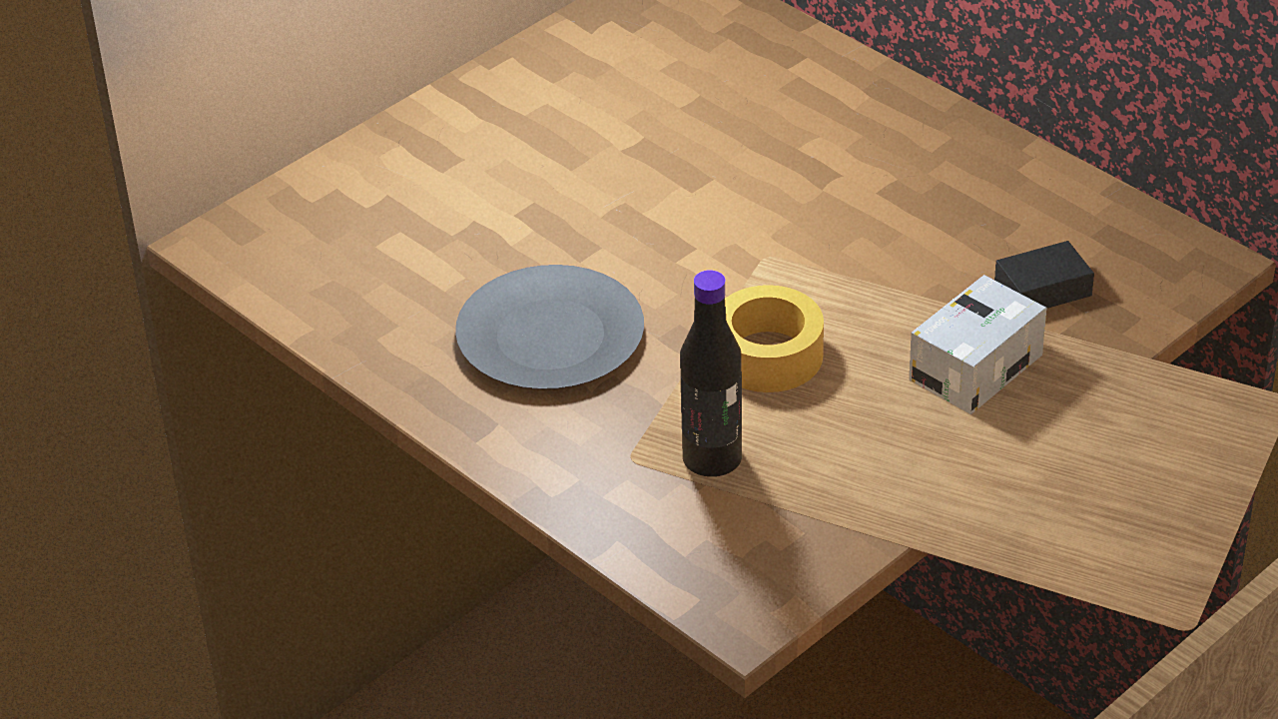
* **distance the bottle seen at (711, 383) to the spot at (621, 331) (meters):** 0.26
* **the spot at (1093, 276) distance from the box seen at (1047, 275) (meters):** 0.05
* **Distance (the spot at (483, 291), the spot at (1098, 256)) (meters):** 0.67
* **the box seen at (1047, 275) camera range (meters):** 2.90
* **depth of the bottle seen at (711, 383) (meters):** 2.65
